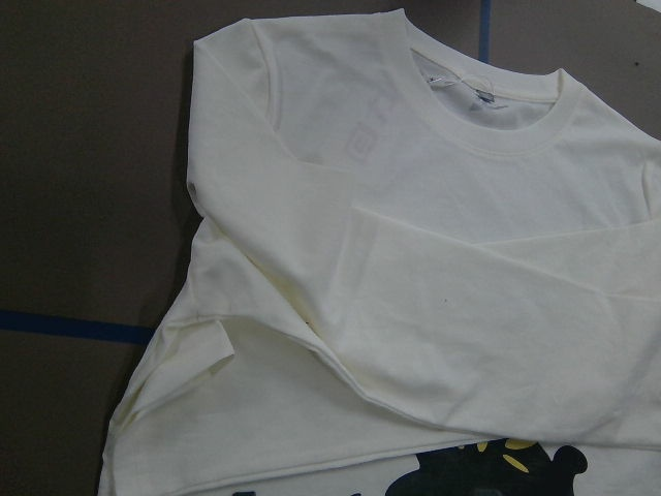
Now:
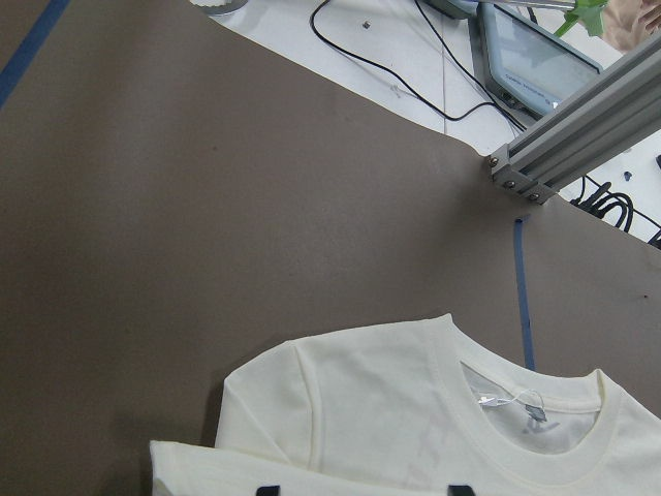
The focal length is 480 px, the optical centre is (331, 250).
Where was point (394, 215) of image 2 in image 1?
out of view
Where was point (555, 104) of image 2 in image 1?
out of view
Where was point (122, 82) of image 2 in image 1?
out of view
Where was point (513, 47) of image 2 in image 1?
out of view
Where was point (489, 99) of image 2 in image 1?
out of view
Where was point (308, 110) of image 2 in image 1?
out of view
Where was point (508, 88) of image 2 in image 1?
out of view
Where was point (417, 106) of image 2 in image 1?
out of view
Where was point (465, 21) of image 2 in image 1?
out of view
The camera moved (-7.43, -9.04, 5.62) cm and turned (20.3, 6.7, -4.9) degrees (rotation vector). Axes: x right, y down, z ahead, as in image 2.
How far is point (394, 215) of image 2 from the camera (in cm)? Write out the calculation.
Match in image 1: out of view, so can't triangulate
Estimated depth ≈ 37.5 cm
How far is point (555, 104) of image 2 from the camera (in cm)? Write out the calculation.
Match in image 1: out of view, so can't triangulate
Estimated depth ≈ 75.5 cm
